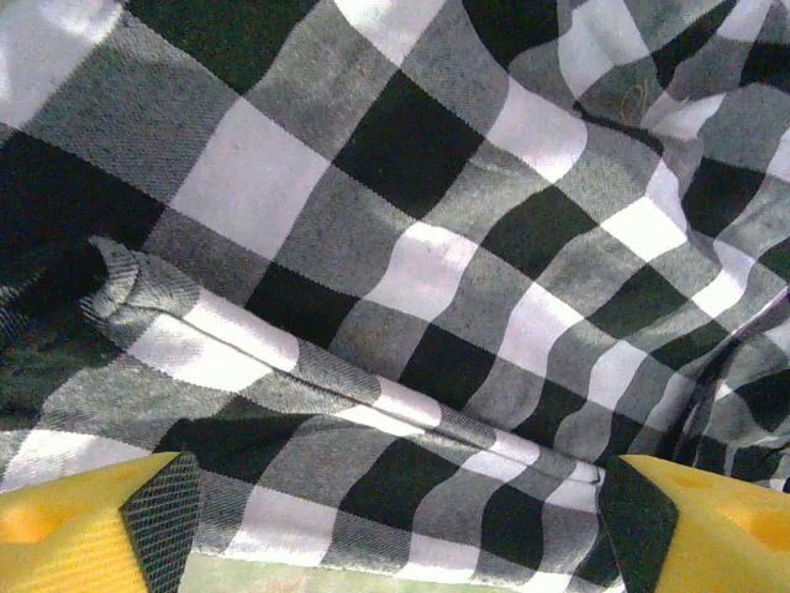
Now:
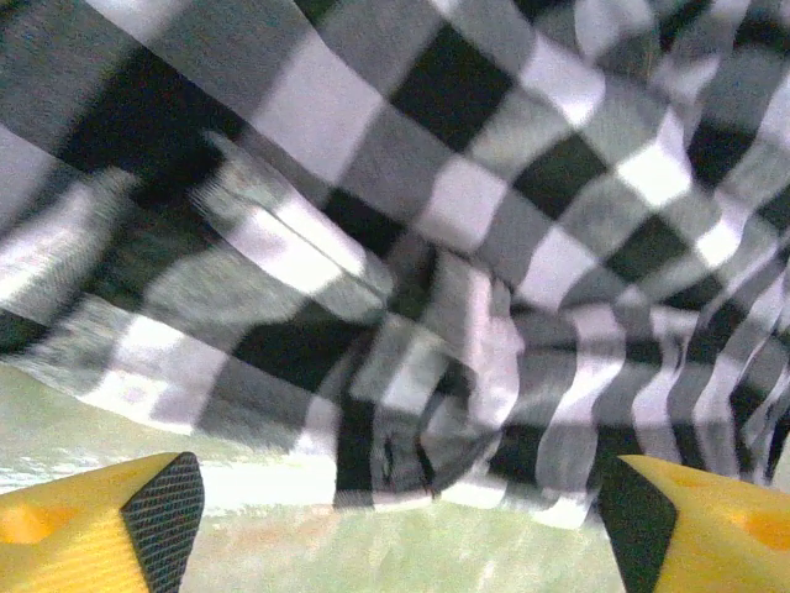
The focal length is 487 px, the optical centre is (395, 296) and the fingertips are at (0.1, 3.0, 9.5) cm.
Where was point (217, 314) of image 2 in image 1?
[132, 413]
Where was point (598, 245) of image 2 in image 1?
[582, 303]
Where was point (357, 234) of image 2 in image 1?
[298, 313]
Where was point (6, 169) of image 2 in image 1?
out of view
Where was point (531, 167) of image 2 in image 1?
[502, 227]
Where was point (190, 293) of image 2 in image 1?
[95, 397]
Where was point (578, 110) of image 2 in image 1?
[555, 163]
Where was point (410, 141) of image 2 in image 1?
[361, 208]
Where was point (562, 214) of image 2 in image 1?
[540, 274]
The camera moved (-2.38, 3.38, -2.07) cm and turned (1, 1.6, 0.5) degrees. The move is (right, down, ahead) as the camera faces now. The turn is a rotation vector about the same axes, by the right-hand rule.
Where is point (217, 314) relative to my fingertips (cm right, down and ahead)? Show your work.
In image 1: (132, 413)
Lens distortion: small
Corrected for the turn = (132, 413) rotated by (-1, -1.6, -0.5) degrees = (114, 426)
Parallax in y = 426 - 314 = 112 px
Pixels from centre = 426 - 296 = 130 px
Depth = (focal length * move down - pixels from centre * move ahead) / parallax = (487 * 3.38 - 130 * (-2.07)) / 112 = (1646.06 - (-269.1)) / 112 = 1915.16 / 112 = 17.1 cm
Right of the camera = (x - centre x) * depth / focal length = (217 - 395) * 17.1 / 487 = -6.3 cm
Down from the camera = (y - centre y) * depth / focal length = (314 - 296) * 17.1 / 487 = 0.6 cm
From the fingertips = (right, down, depth) - fingertips = (-6.3, 0.6, 17.1) - (0.1, 3.0, 9.5) = (-6.4, -2.4, 7.6) cm
Between the fingers? no
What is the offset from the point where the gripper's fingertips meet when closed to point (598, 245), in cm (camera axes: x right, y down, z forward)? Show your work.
In image 1: (582, 303)
Lens distortion: small
Corrected for the turn = (582, 303) rotated by (-1, -1.6, -0.5) degrees = (567, 310)
Parallax in y = 310 - 245 = 65 px
Pixels from centre = 310 - 296 = 14 px
Depth = (focal length * move down - pixels from centre * move ahead) / parallax = (487 * 3.38 - 14 * (-2.07)) / 65 = (1646.06 - (-28.98)) / 65 = 1675.04 / 65 = 25.8 cm
Right of the camera = (x - centre x) * depth / focal length = (598 - 395) * 25.8 / 487 = 10.8 cm
Down from the camera = (y - centre y) * depth / focal length = (245 - 296) * 25.8 / 487 = -2.7 cm
From the fingertips = (right, down, depth) - fingertips = (10.8, -2.7, 25.8) - (0.1, 3.0, 9.5) = (10.7, -5.7, 16.3) cm
Between the fingers? no
